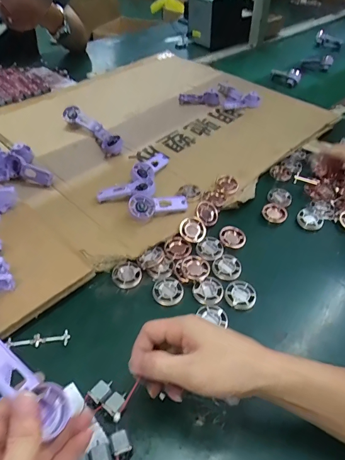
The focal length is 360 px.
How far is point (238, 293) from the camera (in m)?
0.46
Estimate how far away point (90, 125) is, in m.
0.69
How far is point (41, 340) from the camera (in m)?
0.42
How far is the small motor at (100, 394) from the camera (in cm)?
37.1
